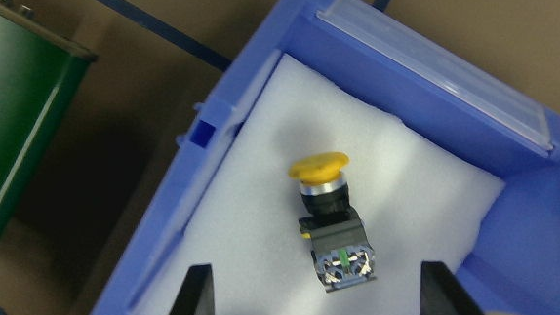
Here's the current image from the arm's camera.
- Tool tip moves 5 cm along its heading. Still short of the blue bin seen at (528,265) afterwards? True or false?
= true
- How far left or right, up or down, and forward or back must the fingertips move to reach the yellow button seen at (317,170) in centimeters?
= right: 1.0; up: 1.4; forward: 12.9
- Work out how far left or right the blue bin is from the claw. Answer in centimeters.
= right: 13.2
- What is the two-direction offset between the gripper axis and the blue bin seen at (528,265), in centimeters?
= right: 13.2; down: 3.7
